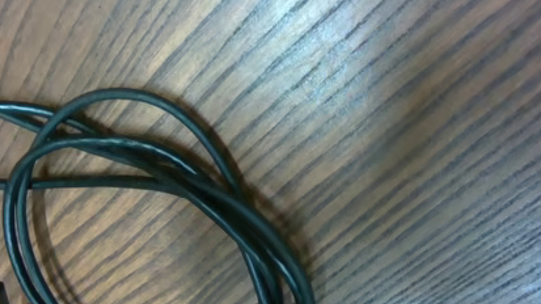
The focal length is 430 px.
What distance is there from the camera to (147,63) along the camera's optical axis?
148 millimetres

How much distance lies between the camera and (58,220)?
0.566 ft

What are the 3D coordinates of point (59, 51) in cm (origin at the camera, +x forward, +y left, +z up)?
(15.5, 8.0, 3.8)

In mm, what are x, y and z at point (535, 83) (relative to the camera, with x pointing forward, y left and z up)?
(125, -71, 18)

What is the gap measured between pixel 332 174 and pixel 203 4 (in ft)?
0.227

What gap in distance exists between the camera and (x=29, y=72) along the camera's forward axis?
0.160m

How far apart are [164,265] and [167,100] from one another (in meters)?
0.067

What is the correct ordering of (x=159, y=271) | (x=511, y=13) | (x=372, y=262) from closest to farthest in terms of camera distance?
(x=511, y=13) → (x=372, y=262) → (x=159, y=271)

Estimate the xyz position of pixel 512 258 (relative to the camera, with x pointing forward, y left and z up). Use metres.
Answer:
(0.136, -0.073, -0.033)

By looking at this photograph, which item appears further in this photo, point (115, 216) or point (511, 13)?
point (115, 216)

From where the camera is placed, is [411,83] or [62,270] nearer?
[411,83]

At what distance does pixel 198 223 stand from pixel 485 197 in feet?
0.310

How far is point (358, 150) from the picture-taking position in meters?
0.139

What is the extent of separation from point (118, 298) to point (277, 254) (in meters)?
0.081

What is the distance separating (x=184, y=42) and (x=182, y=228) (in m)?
0.068

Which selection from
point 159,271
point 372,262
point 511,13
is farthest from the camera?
point 159,271

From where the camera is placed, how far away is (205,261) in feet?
0.526

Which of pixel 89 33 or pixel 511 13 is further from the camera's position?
pixel 89 33

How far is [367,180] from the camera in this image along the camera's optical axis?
14.0cm

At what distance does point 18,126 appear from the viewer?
0.545 ft

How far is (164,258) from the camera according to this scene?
0.539ft

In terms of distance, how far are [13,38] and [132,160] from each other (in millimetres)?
70

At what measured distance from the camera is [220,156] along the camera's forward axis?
0.478ft
